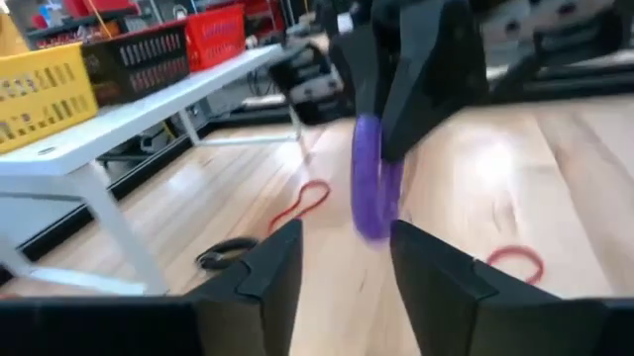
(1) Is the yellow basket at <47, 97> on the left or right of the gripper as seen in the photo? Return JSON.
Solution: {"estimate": "left"}
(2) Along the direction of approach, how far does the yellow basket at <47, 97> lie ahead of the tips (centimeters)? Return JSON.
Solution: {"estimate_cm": 15.4}
